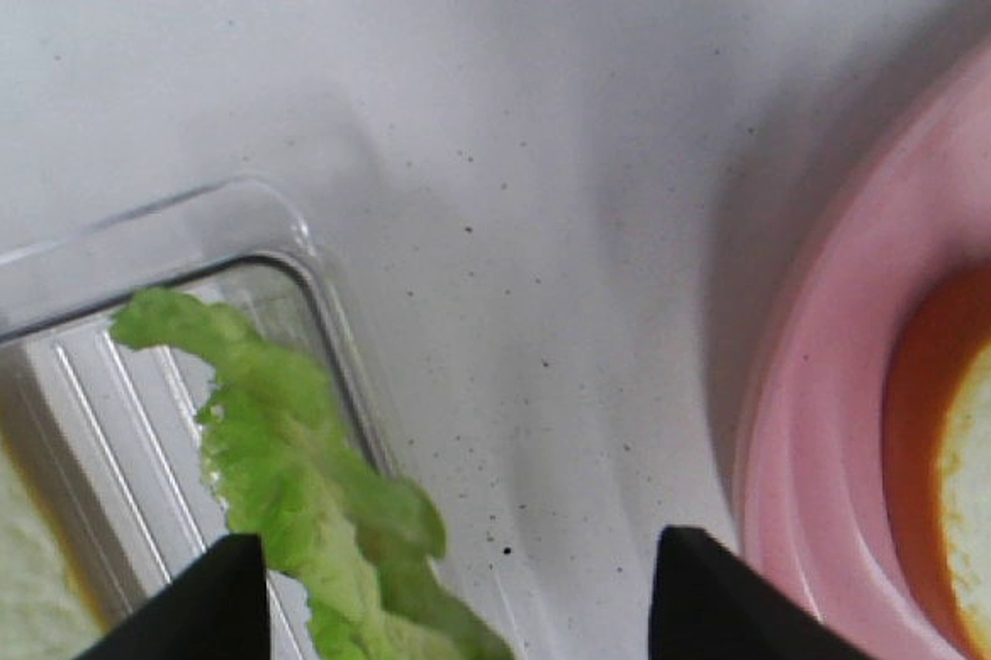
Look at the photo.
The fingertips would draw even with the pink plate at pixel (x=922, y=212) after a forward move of 0.060 meters.
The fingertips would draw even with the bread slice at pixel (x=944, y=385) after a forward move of 0.044 meters.
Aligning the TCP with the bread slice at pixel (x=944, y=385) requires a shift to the right.
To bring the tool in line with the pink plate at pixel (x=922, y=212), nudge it right.
